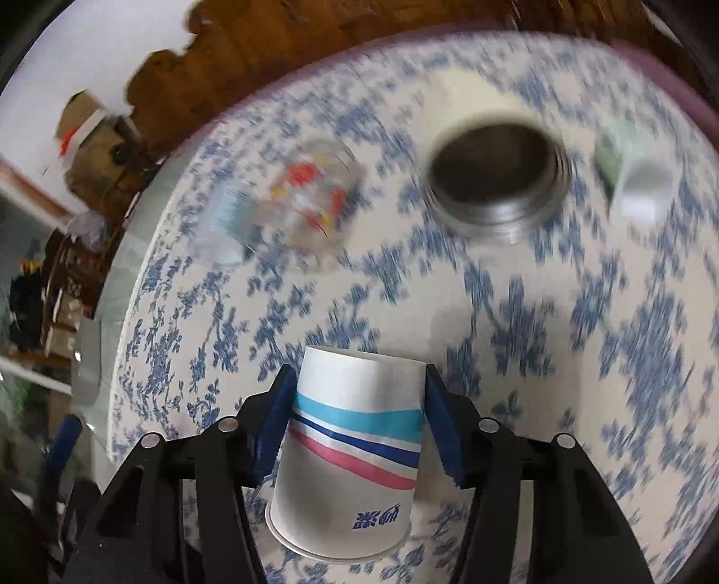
camera-nearest of the spot at pixel x=465, y=386 and the spot at pixel x=372, y=360:
the spot at pixel x=372, y=360
camera-nearest of the spot at pixel x=464, y=475 and the white paper cup located at x=355, y=445:
the spot at pixel x=464, y=475
camera-nearest of the spot at pixel x=515, y=227 and the spot at pixel x=508, y=437:
the spot at pixel x=508, y=437
camera-nearest of the spot at pixel x=500, y=428 and the spot at pixel x=289, y=241:
the spot at pixel x=500, y=428
straight-line distance the white paper cup located at x=355, y=445 to the spot at pixel x=464, y=475:
3.9 centimetres
the spot at pixel x=372, y=360 to the spot at pixel x=508, y=437 dist:
5.4 centimetres
